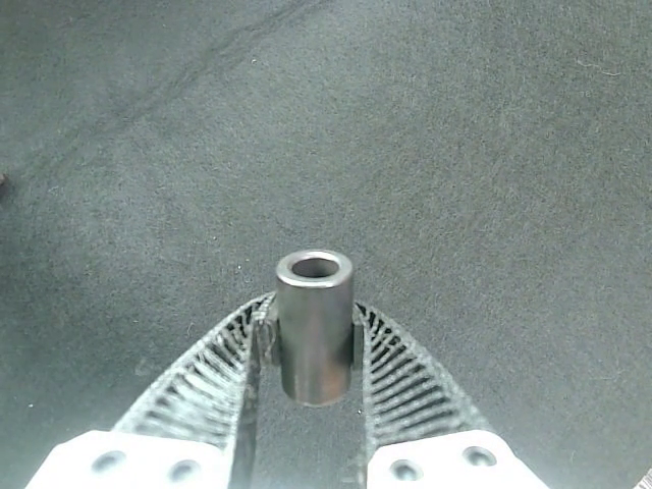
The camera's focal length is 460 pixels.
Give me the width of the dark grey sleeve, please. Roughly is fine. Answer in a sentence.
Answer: I'd estimate 0.02 m.
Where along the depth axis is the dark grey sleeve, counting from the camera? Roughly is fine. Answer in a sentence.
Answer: It's roughly 0.11 m from the lens.
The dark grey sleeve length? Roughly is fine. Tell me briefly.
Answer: Roughly 0.04 m at its longest.
